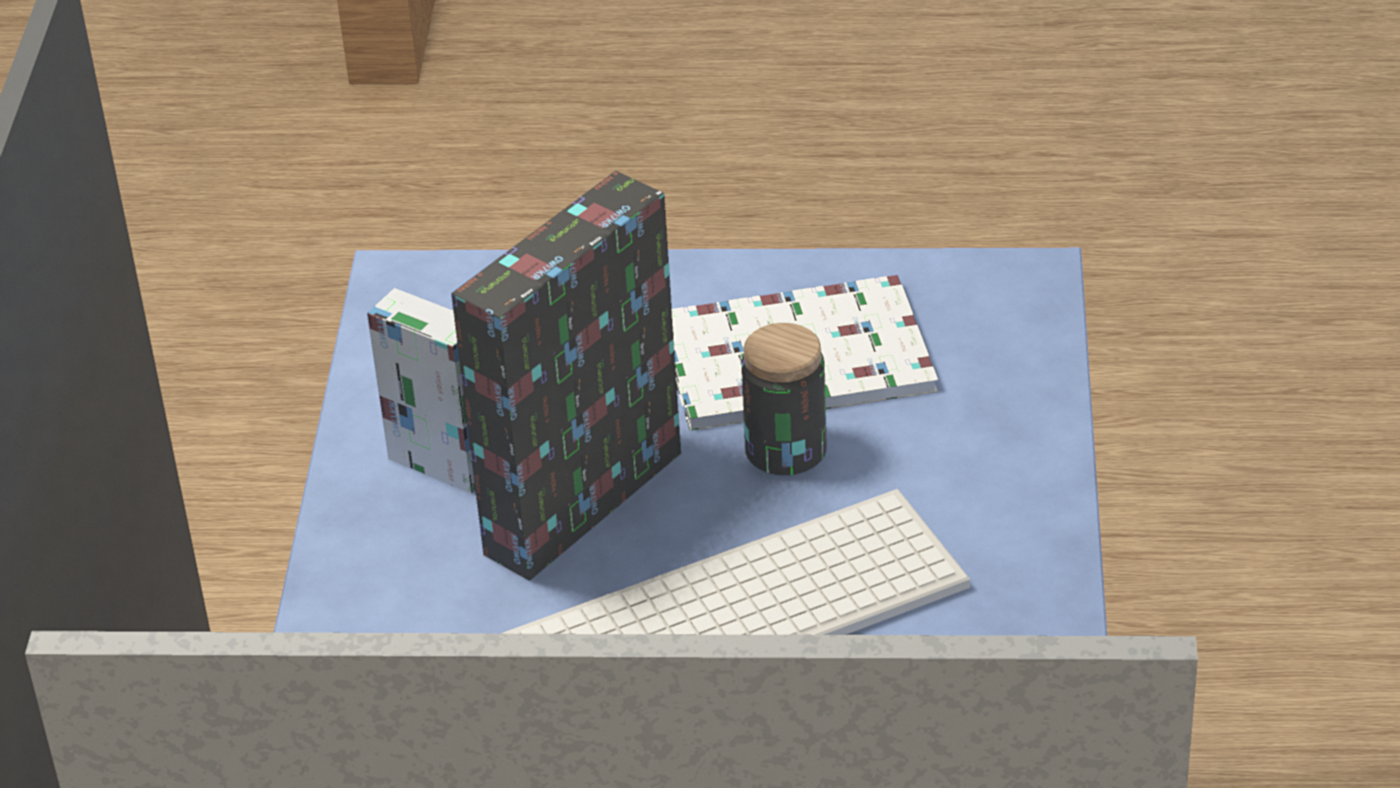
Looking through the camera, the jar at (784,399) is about 2.74 m away.
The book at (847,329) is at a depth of 2.94 m.
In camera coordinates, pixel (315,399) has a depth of 4.28 m.
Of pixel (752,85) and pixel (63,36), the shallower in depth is pixel (63,36).
